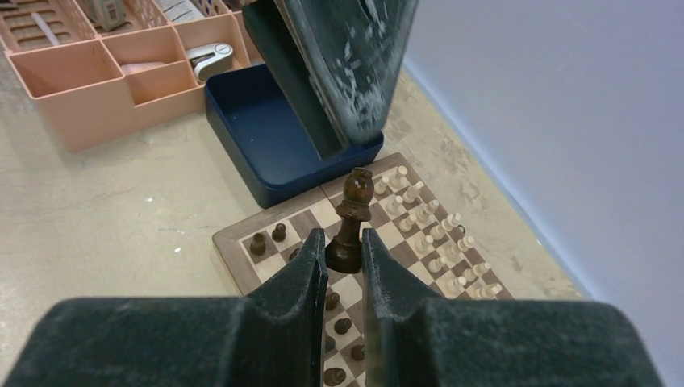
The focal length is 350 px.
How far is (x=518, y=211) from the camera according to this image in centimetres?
57.9

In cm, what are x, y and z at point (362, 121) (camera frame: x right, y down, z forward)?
(0.4, -2.3, 10.5)

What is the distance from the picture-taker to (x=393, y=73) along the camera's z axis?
4.17 inches

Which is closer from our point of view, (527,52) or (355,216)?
(355,216)

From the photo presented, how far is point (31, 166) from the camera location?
0.38m

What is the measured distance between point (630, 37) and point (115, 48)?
0.60m

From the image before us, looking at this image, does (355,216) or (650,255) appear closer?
(355,216)

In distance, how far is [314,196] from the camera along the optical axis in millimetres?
438

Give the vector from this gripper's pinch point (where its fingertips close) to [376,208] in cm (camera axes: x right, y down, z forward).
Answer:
(3.8, -0.3, 30.7)

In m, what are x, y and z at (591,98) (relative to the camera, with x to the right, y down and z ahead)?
(0.318, -0.132, 0.454)

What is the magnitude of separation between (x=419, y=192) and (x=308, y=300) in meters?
0.40

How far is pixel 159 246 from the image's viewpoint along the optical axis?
0.38 meters

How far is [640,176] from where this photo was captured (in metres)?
0.44

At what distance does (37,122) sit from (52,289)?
0.689 feet

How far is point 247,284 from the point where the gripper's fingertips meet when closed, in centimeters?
25.1

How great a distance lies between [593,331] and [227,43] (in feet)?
1.79

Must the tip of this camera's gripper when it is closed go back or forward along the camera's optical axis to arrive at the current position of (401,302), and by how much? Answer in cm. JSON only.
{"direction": "back", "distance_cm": 7.6}

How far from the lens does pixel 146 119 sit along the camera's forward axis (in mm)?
434

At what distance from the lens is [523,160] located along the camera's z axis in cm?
55.9

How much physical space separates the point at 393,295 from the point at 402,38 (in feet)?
0.25

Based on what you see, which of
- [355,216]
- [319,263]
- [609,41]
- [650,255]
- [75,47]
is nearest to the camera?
[319,263]

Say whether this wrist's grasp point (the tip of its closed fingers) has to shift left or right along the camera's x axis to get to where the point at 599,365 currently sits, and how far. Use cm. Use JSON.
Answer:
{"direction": "right", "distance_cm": 2.4}

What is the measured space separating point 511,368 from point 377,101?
8.8 centimetres

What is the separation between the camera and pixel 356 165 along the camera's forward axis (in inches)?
18.58

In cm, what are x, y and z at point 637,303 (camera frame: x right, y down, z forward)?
(41.3, 14.9, 49.5)

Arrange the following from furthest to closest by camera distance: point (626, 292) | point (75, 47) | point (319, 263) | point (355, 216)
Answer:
point (626, 292) → point (75, 47) → point (355, 216) → point (319, 263)

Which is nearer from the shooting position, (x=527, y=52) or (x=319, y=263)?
(x=319, y=263)
